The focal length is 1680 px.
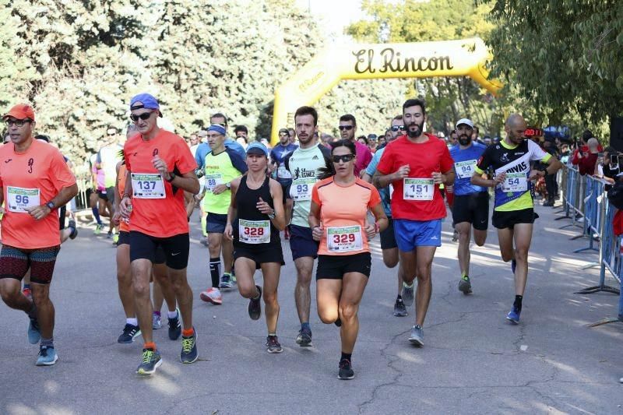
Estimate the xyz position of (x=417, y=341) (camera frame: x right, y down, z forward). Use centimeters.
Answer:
(89, 113, 1411)

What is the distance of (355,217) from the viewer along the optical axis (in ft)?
41.2

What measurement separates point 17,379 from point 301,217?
138 inches

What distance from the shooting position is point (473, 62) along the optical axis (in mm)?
48397

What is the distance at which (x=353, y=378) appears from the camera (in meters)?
12.3

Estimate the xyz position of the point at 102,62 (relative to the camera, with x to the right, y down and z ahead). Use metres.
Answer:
(-5.84, -4.05, 46.85)

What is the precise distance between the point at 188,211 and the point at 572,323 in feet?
12.7

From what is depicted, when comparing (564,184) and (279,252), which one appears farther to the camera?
(564,184)

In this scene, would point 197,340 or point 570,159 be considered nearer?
point 197,340

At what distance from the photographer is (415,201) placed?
1485 cm

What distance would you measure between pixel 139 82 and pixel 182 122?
10069 millimetres

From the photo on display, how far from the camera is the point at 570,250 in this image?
27756mm

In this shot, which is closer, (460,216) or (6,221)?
(6,221)

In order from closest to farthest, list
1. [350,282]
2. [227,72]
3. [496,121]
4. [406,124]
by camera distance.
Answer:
[350,282] → [406,124] → [227,72] → [496,121]

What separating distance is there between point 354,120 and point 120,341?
4434 mm

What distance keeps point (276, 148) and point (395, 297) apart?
12.2m

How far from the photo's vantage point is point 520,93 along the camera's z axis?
85.1 feet

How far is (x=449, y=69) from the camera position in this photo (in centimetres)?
4889

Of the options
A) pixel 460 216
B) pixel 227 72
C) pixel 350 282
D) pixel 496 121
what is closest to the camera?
pixel 350 282

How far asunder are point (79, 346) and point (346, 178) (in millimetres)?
3106

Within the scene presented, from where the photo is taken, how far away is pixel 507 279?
2150 centimetres

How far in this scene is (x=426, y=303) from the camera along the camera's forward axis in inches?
563

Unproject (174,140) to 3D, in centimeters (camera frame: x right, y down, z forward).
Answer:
(-107, -52, 1303)
